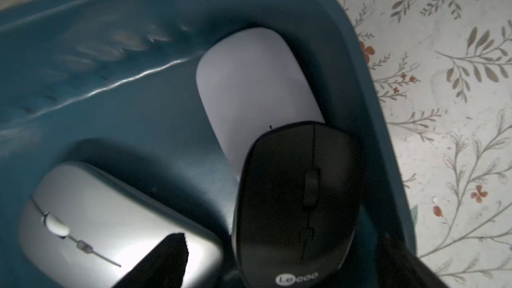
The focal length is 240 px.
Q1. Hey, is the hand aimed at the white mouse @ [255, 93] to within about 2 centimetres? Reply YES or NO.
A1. NO

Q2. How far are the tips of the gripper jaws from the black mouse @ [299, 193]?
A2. 2.1 centimetres

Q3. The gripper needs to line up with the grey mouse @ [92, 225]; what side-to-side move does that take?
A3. Left: 9.9 centimetres

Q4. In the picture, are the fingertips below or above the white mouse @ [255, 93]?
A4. Below

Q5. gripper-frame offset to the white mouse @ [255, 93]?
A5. Left: 1.6 centimetres, up: 4.1 centimetres and forward: 5.4 centimetres

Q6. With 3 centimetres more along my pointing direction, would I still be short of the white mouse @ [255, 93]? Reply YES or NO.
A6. YES

